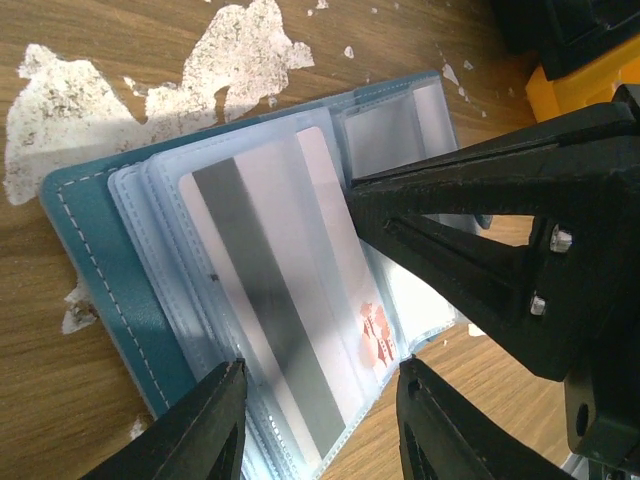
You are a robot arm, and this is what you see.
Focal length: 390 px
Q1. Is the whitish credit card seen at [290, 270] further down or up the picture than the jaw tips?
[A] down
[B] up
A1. B

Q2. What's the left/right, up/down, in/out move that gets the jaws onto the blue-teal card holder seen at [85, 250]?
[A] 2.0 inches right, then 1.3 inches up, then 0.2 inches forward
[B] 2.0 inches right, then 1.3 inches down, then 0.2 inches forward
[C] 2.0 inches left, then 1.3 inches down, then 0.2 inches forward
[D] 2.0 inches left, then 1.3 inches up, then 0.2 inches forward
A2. D

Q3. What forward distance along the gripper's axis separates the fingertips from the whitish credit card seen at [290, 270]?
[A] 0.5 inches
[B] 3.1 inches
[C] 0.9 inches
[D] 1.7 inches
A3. C

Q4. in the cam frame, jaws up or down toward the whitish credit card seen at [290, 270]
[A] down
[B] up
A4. B

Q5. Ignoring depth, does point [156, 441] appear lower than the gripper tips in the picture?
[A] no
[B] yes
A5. B

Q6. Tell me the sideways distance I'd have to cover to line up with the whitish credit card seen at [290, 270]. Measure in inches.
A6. 0.3 inches left

